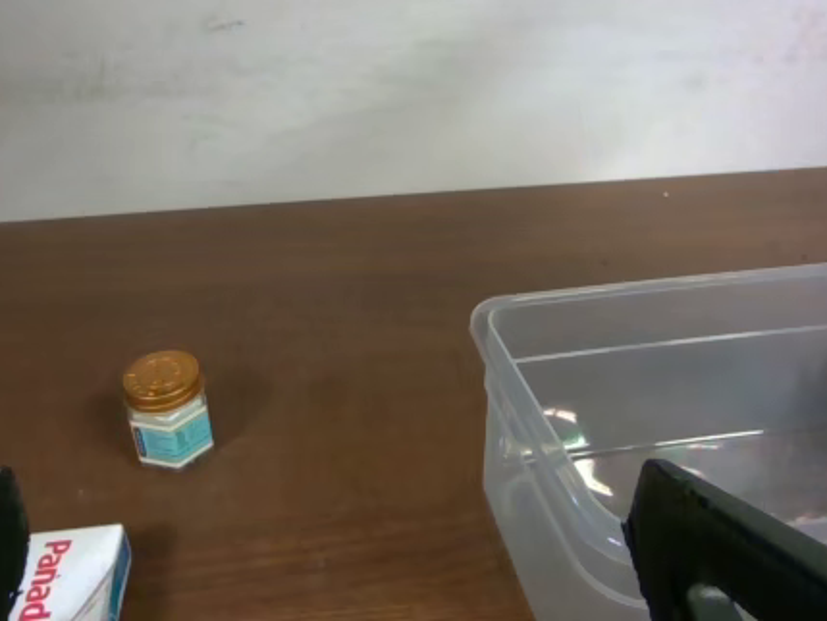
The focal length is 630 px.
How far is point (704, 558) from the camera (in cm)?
7.7
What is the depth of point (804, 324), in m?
0.296
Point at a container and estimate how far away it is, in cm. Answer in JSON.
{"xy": [162, 380], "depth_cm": 30.8}
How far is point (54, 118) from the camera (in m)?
0.570
